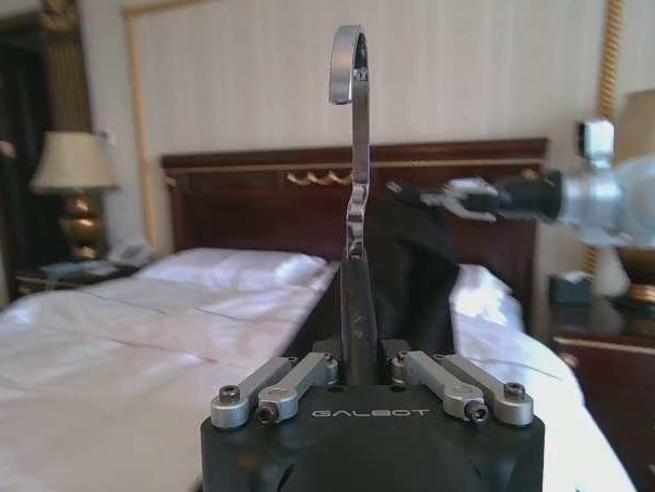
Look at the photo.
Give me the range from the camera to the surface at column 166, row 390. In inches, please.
The range from the camera to the surface at column 166, row 390 is 38.0 inches.

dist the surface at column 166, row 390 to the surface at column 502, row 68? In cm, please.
A string stretched from the surface at column 166, row 390 to the surface at column 502, row 68 would measure 169.7 centimeters.

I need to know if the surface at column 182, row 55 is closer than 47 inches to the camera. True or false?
false

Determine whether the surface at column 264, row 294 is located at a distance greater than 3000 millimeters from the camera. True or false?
false

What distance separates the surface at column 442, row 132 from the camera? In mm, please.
The surface at column 442, row 132 appears at a camera distance of 1867 millimeters.

